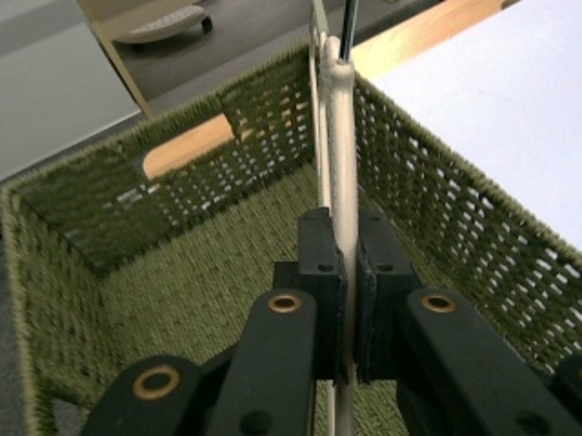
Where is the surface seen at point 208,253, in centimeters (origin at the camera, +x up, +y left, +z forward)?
(-3.2, 7.3, 35.3)

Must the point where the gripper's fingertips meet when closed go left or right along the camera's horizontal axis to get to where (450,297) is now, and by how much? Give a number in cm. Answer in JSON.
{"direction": "right", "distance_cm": 1.8}

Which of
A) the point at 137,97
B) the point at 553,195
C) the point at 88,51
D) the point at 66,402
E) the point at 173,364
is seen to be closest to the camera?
the point at 173,364

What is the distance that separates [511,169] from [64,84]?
4.224ft

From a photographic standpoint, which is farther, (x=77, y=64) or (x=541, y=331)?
(x=77, y=64)

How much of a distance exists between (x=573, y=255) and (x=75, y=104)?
55.48 inches

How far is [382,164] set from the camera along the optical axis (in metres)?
0.306

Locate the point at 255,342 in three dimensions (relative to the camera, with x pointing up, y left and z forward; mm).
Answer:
(-20, 6, 62)

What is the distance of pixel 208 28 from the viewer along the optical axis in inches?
69.23

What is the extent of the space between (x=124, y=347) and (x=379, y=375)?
0.946 ft

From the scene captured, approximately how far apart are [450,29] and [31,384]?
1.888 feet

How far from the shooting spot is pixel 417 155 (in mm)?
254

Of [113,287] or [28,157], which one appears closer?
[113,287]

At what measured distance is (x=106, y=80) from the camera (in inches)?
50.26

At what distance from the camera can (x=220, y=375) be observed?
6.9cm

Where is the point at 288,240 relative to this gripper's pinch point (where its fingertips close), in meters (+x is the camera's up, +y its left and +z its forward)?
(-0.012, 0.014, 0.234)

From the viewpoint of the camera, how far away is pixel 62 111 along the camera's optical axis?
125.3cm

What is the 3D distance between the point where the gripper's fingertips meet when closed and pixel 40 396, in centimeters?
16.7

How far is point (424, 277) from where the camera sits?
30.5 cm

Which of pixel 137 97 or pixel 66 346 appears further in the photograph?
pixel 137 97

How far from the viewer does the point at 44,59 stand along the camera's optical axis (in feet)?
3.735

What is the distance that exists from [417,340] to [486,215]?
0.179 m

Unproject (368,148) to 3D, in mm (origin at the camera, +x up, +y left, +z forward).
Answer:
(56, -62, 314)

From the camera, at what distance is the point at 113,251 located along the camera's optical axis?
35.3 centimetres

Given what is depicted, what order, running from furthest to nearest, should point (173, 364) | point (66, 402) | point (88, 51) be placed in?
point (88, 51) > point (66, 402) > point (173, 364)

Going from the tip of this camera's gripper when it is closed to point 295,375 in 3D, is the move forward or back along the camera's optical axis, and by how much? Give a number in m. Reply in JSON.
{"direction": "back", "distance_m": 0.057}

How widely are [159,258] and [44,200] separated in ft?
0.343
